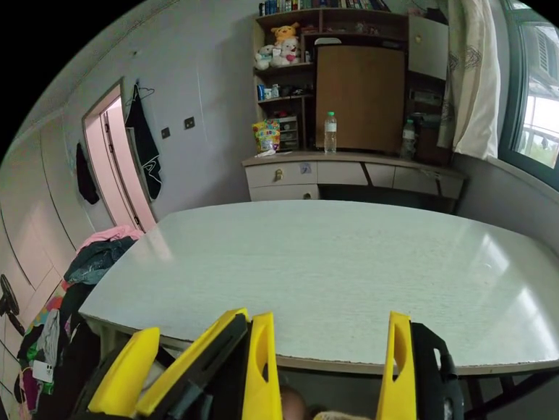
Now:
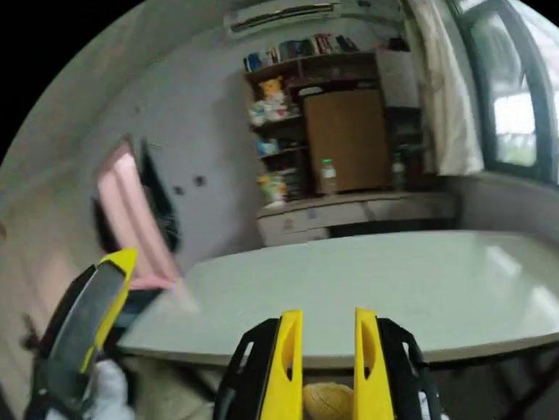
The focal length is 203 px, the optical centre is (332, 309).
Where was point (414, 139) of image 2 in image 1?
[431, 109]
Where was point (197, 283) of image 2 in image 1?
[168, 237]
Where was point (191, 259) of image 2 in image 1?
[170, 206]
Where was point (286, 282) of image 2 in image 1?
[272, 245]
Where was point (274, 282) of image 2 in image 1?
[257, 243]
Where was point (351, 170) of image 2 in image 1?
[356, 128]
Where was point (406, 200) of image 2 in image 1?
[410, 170]
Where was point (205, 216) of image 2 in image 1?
[190, 160]
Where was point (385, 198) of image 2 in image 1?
[388, 164]
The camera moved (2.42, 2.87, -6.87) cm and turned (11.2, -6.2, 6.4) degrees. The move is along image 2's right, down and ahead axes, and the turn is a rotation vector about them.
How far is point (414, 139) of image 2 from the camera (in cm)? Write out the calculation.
Match in image 1: (431, 109)
Lens distortion: too large to triangulate
Depth by eye ≈ 120.4 cm
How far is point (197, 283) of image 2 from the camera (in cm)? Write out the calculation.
Match in image 1: (168, 237)
Lens distortion: too large to triangulate
Depth by eye ≈ 58.8 cm
